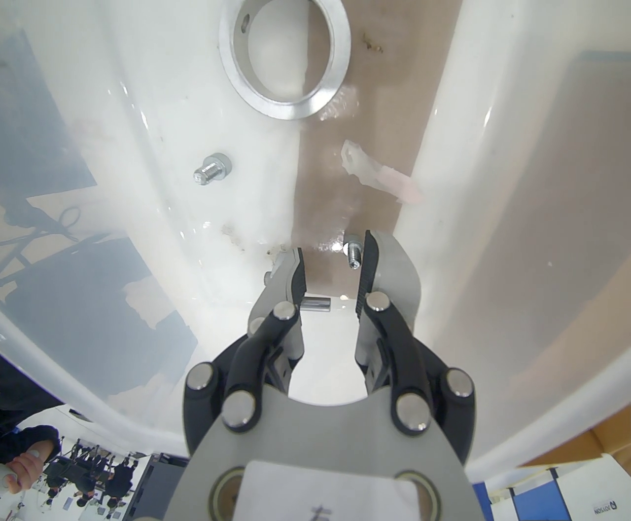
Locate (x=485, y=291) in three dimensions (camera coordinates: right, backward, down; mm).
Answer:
(99, -143, 26)

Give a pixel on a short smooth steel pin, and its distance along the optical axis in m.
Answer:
(316, 303), 0.165 m

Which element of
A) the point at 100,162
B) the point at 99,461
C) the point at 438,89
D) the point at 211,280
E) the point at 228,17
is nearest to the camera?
the point at 228,17

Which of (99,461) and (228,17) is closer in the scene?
(228,17)

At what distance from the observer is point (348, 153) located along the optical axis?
0.389 feet

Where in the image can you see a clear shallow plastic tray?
[467, 147]

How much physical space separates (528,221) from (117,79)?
0.720 feet

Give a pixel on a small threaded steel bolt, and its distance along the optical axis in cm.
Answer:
[352, 253], 14.0 cm

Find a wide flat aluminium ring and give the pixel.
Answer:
(280, 108)

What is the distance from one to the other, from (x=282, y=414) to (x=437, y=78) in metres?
0.135

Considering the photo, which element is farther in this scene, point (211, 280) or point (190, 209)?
point (211, 280)

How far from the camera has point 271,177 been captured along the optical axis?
5.06 inches

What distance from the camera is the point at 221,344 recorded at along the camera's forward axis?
23.2cm

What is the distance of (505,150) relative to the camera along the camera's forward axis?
113 mm

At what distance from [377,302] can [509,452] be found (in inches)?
3.22

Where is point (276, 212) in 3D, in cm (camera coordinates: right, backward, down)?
(-2.7, -14.1, -2.1)

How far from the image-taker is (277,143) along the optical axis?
118 millimetres

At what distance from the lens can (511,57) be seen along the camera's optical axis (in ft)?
0.302

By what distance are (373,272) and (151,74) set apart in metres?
0.136

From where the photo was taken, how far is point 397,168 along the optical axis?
121 millimetres

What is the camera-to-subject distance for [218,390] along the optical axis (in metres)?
0.068

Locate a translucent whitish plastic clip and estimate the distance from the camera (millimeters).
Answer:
(378,173), 123 millimeters
